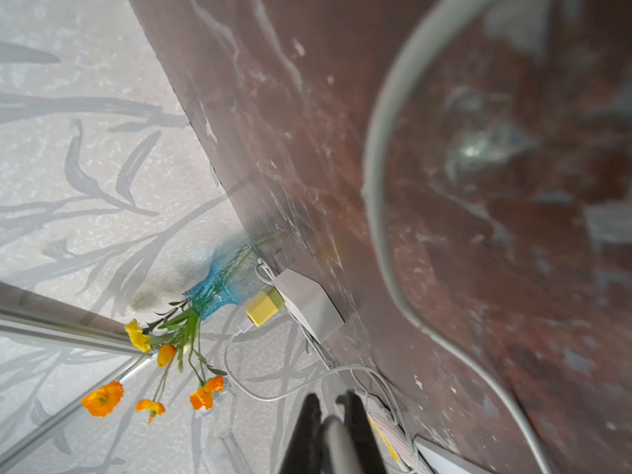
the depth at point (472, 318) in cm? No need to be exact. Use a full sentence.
In camera coordinates, point (472, 318) has a depth of 10 cm.
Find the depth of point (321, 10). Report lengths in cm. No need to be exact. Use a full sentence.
From where the picture was taken, point (321, 10) is about 8 cm away.
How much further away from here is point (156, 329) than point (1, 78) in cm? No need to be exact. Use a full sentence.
Seen from the camera, point (156, 329) lies further off than point (1, 78) by about 41 cm.
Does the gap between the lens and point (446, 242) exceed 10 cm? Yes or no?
no
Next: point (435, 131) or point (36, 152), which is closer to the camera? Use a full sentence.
Out of point (435, 131) and point (36, 152), closest to the camera is point (435, 131).
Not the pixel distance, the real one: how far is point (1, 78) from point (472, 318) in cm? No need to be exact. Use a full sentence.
Point (1, 78) and point (472, 318) sit about 46 cm from each other.
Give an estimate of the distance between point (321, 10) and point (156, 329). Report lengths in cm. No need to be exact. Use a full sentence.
The straight-line distance between point (321, 10) and point (156, 329) is 79 cm.
